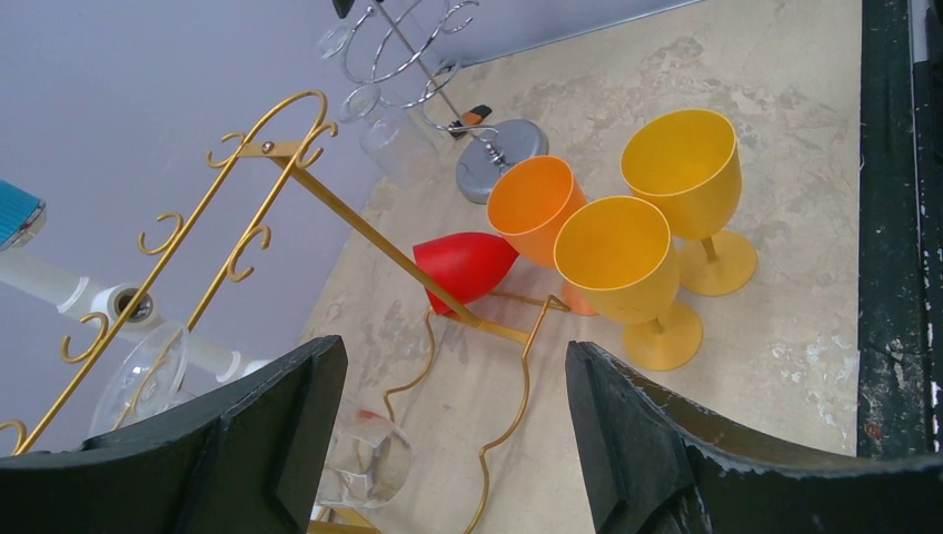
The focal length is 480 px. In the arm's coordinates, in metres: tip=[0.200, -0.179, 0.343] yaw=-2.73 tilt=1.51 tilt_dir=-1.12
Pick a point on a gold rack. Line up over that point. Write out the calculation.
Gold rack: at (293, 155)
Spot straight below the gripper: (686, 520)
Error right in the picture ≈ -0.124 m
Error up in the picture ≈ 0.170 m
Picture right, in the arm's axes = (cos(yaw), sin(yaw)) = (cos(-2.73), sin(-2.73)) = (-0.916, -0.400)
Picture up, in the arm's axes = (-sin(yaw), cos(yaw)) = (0.400, -0.916)
Move = error right * picture right + error up * picture up = -0.124 * (-0.916, -0.400) + 0.170 * (0.400, -0.916) = (0.182, -0.106) m
Goal = tip + move = (0.200, -0.179) + (0.182, -0.106) = (0.382, -0.285) m
Length of the move = sqrt(0.182^2 + (-0.106)^2) = 0.211 m
Already lined up (within 0.02 m)? 0.211 >= 0.02, so no
